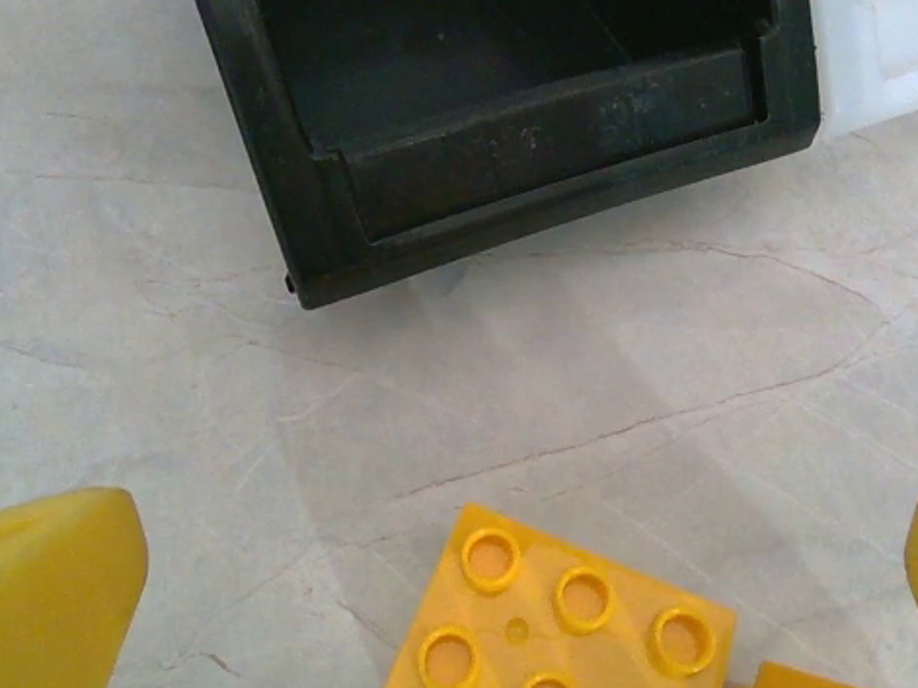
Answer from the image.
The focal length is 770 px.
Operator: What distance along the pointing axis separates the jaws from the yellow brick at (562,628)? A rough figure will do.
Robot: Roughly 1 cm
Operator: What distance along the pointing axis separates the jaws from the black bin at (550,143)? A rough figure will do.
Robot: Roughly 7 cm
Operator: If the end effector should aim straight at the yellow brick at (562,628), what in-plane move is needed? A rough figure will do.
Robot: Right: 1 cm, down: 3 cm
